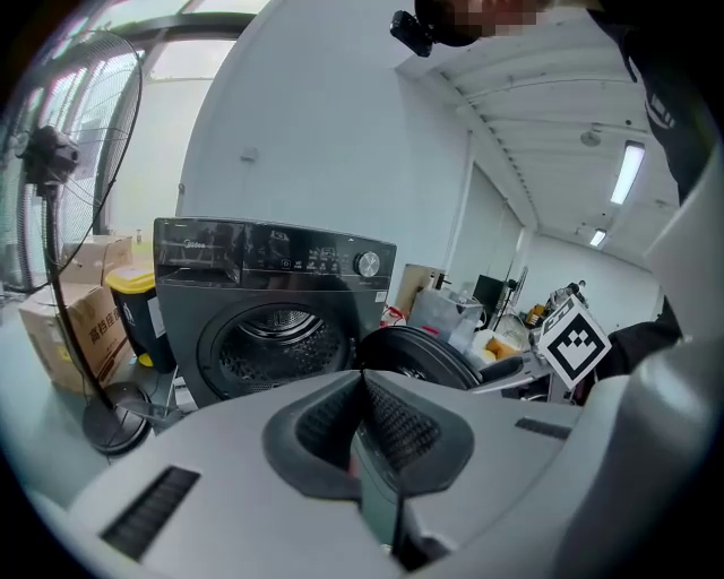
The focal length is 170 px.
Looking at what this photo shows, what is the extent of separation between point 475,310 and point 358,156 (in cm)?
165.6

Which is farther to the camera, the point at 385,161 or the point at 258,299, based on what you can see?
the point at 385,161

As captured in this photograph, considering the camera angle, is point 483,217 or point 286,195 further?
point 483,217

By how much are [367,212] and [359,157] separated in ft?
1.35

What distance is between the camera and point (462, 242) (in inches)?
83.84

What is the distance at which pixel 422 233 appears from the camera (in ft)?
5.22

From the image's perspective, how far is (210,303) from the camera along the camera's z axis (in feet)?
0.99

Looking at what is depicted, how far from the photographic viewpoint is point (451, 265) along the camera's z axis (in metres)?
2.16

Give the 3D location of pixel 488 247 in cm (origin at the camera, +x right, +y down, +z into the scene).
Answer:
(222.9, -69.7, 259.0)

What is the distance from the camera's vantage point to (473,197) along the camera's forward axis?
6.476ft

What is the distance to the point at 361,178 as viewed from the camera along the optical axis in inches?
44.78

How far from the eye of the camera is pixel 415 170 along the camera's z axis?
52.14 inches

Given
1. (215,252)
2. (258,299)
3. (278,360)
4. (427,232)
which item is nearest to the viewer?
(215,252)

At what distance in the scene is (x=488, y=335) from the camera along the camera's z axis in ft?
6.04

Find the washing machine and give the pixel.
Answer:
(272, 329)

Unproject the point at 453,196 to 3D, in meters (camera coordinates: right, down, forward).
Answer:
(1.013, -1.008, 1.647)

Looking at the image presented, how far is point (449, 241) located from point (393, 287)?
36.41 inches

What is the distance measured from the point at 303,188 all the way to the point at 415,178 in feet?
3.25
